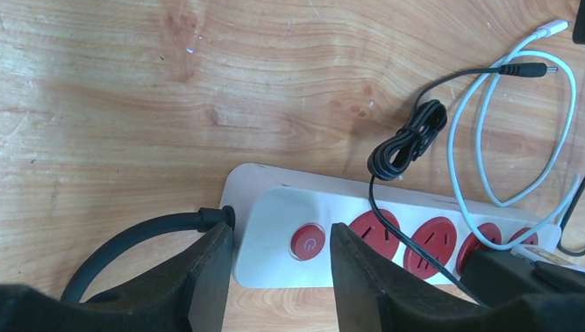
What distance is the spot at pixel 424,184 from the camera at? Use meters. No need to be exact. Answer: 0.23 m
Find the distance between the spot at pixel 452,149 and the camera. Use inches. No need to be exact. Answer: 9 in
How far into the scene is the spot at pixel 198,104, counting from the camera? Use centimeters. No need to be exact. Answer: 15 cm
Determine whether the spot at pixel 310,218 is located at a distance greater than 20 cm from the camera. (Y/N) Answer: N
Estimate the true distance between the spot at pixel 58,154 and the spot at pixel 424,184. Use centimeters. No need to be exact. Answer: 19 cm
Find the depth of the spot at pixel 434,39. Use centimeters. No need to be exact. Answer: 20 cm
